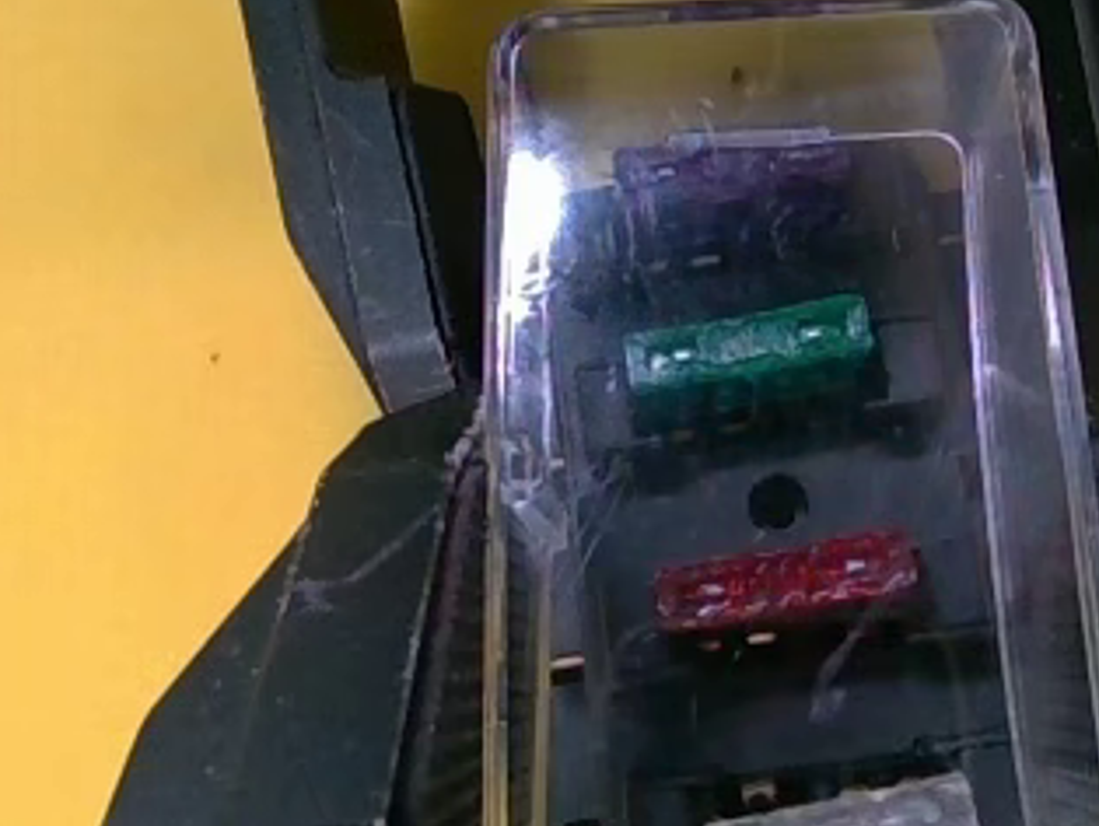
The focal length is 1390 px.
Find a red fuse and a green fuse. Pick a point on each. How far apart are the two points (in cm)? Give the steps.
Red fuse: pixel (831, 579), depth ≈ 9.1 cm
Green fuse: pixel (722, 369), depth ≈ 9.4 cm
Gap across the image ≈ 1.5 cm
Depth gap = 9.4 - 9.1 = 0.3 cm
Straight-line distance = sqrt(gap across the image^2 + depth gap^2) = sqrt(1.5^2 + 0.3^2) = 1.5 cm
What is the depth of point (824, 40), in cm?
10.2
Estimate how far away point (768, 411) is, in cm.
9.6
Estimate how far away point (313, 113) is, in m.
0.124
